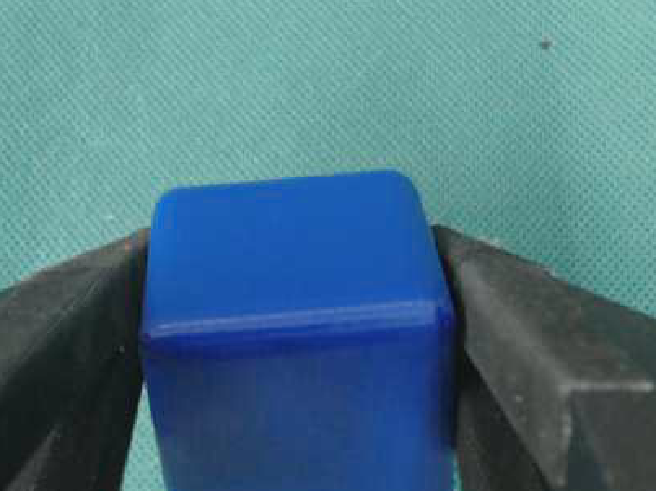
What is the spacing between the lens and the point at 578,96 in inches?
9.05

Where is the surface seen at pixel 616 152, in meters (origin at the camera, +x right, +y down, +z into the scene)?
(0.061, -0.020, 0.227)

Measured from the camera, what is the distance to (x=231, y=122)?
23.2 cm

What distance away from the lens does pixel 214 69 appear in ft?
0.771

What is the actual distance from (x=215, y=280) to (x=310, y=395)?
0.018m

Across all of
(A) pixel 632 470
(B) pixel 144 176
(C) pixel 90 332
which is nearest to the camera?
(A) pixel 632 470

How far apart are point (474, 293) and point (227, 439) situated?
36 mm

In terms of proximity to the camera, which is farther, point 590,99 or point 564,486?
point 590,99

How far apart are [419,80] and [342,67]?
0.056 ft

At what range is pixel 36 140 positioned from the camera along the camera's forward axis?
232mm

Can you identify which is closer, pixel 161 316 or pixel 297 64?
pixel 161 316

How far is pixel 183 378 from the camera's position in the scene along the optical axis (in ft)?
0.419

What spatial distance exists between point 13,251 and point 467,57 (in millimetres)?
107

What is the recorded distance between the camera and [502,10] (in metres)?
0.235

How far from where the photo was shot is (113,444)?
136 millimetres

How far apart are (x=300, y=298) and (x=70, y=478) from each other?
0.034m

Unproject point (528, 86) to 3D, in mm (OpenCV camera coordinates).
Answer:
(43, -35, 231)

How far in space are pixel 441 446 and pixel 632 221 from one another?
0.104 m

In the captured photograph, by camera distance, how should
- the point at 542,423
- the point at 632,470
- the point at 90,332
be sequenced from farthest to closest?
1. the point at 90,332
2. the point at 542,423
3. the point at 632,470

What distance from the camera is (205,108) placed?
0.764ft

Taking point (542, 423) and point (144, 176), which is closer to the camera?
point (542, 423)

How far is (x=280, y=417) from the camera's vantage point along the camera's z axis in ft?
0.430

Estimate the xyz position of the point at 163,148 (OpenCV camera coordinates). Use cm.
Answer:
(-3.6, -2.1, 23.1)
